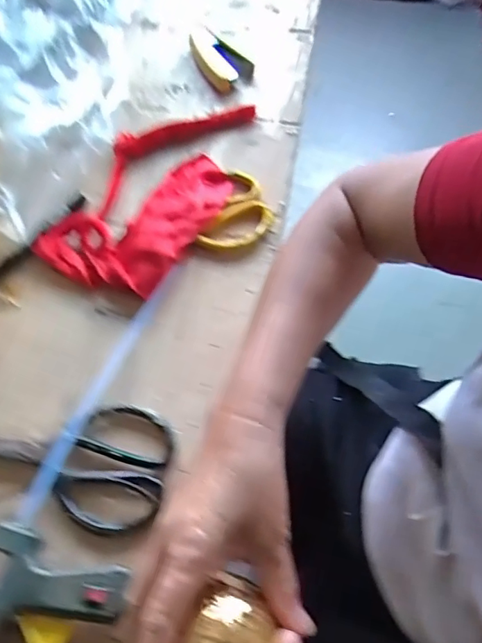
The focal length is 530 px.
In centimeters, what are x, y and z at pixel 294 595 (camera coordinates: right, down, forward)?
(3.1, 15.8, 30.9)

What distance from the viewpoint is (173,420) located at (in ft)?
1.494

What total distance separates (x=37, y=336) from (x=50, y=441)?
0.106 m

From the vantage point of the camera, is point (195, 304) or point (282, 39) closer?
point (195, 304)

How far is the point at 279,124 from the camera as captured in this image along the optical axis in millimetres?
623

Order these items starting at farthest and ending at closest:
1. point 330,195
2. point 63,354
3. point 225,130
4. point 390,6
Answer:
point 390,6 → point 225,130 → point 63,354 → point 330,195

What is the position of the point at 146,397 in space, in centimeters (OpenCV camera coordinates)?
(-8.2, 6.6, 46.1)

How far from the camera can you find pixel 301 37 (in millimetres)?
700

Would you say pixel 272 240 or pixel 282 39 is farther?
pixel 282 39

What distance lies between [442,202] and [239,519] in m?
0.216

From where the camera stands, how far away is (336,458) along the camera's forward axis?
0.537 meters

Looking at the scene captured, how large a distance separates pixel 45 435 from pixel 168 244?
0.202m

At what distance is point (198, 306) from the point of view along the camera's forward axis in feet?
1.647

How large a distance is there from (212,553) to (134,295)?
27.5 cm

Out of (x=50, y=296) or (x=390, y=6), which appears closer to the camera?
(x=50, y=296)

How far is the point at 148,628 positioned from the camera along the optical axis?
0.281 meters

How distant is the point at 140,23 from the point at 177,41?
70 millimetres

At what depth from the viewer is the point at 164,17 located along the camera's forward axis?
71.2 centimetres

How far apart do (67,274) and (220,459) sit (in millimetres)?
284

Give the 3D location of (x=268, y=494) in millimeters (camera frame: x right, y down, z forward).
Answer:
(16, 102, 316)

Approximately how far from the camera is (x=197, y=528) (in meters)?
0.298

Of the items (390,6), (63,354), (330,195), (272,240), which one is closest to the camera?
(330,195)

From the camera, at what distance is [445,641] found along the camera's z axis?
1.186 ft
